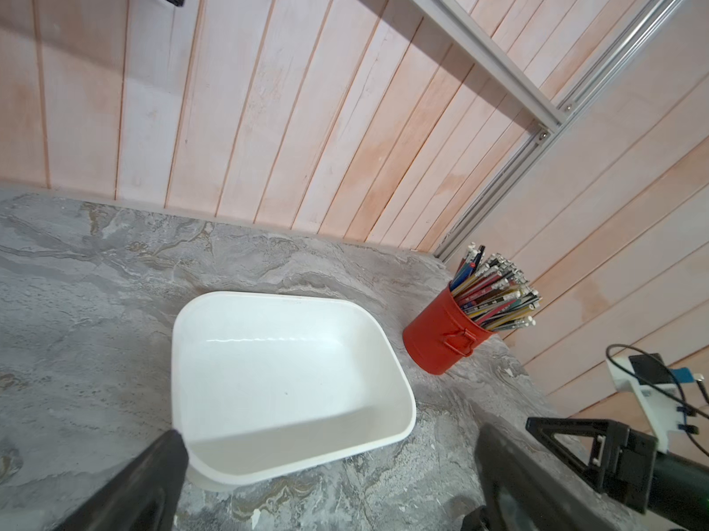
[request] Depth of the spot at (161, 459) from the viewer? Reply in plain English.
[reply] The camera is separated from the spot at (161, 459) by 7.4 centimetres.
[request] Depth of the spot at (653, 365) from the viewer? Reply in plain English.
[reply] The camera is separated from the spot at (653, 365) by 33.6 centimetres.
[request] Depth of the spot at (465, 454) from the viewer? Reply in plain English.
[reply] The camera is separated from the spot at (465, 454) by 40.2 centimetres.
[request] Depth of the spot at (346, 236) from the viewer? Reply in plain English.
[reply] The camera is separated from the spot at (346, 236) by 64.5 centimetres.
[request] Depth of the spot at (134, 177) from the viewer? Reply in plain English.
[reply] The camera is separated from the spot at (134, 177) by 39.1 centimetres.
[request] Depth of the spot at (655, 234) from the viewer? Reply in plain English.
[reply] The camera is separated from the spot at (655, 234) by 56.5 centimetres.
